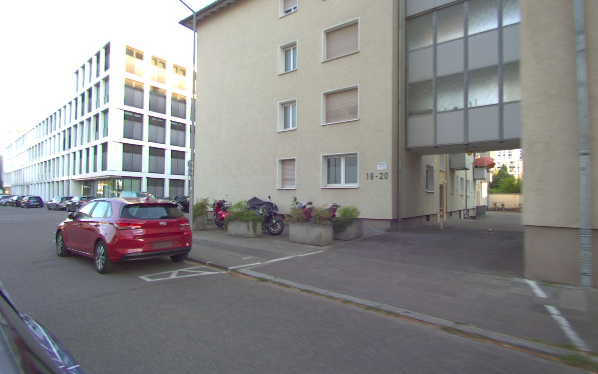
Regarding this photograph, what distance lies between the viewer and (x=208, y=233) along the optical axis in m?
11.4

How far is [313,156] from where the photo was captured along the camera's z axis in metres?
13.9

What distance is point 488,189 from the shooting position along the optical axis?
4206cm

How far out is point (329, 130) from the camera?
13.5 meters

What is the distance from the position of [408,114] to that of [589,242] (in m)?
9.27

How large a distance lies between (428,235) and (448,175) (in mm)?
11396

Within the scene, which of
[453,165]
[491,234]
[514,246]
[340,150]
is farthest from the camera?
[453,165]

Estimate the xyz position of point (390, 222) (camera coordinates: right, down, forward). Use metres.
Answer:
(3.67, 1.35, 11.88)

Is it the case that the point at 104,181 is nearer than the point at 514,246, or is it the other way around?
the point at 514,246

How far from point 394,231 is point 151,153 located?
31.4 meters

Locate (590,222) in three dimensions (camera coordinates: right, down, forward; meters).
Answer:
(4.31, 0.52, 4.52)

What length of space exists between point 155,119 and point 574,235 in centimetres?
3780

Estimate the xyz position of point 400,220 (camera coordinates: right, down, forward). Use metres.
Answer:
(4.15, 1.30, 12.18)

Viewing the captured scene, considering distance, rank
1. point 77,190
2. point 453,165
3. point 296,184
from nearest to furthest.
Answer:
point 296,184
point 453,165
point 77,190

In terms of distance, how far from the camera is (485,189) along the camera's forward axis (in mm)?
38915

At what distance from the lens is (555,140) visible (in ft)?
16.1

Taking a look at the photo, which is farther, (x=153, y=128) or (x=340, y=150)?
(x=153, y=128)

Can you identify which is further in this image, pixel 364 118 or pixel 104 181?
pixel 104 181

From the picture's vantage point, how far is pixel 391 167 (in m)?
11.8

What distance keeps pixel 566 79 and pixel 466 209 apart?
25178 mm

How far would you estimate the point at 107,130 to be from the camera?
31608 millimetres

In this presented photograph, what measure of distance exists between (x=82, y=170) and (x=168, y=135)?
11031 mm

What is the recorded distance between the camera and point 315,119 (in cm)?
1393
